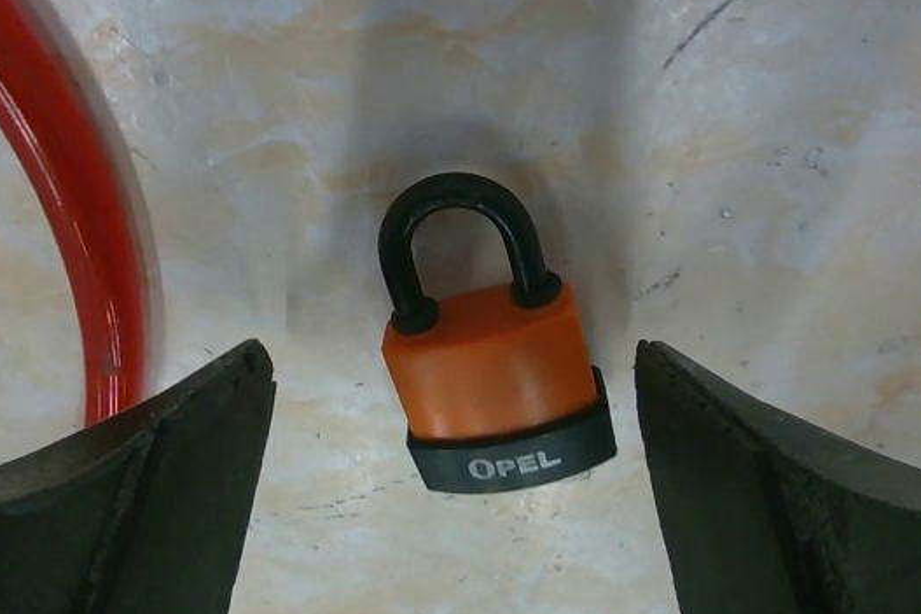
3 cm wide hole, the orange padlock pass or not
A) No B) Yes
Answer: A)
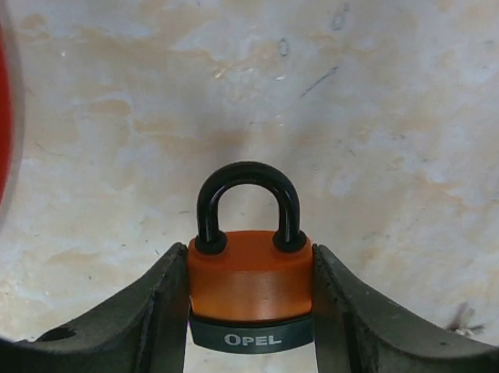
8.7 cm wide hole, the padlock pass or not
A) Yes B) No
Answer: A)
